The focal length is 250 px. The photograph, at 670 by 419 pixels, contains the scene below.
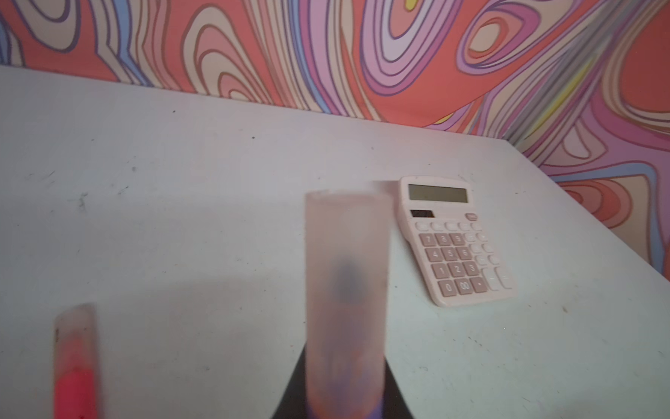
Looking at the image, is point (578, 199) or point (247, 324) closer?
point (247, 324)

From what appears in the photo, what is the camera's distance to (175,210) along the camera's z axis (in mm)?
238

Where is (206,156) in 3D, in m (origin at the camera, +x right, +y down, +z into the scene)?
(-0.149, -0.059, 0.296)

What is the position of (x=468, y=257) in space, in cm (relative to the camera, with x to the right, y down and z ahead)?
(15.0, 5.0, 28.3)

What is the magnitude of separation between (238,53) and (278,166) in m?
0.203

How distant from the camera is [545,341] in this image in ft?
0.869

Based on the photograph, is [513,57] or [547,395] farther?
[513,57]

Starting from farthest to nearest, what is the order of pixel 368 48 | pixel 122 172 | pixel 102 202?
pixel 368 48
pixel 122 172
pixel 102 202

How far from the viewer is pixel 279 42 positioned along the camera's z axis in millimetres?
393

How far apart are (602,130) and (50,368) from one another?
877 mm

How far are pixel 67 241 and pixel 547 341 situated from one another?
0.444 metres

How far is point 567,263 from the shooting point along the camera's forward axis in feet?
1.203

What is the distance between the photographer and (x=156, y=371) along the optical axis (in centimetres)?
16.1

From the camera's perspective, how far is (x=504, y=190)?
0.464 m

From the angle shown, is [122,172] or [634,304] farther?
[634,304]

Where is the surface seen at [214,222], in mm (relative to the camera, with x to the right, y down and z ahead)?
(-113, 11, 242)

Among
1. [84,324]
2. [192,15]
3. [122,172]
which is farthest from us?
[192,15]

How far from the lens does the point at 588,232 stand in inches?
17.73

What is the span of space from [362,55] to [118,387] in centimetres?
49.1

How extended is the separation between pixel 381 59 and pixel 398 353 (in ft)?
1.463

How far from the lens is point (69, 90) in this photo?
0.301 metres

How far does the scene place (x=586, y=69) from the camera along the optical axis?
554 millimetres

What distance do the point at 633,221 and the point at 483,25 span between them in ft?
1.564
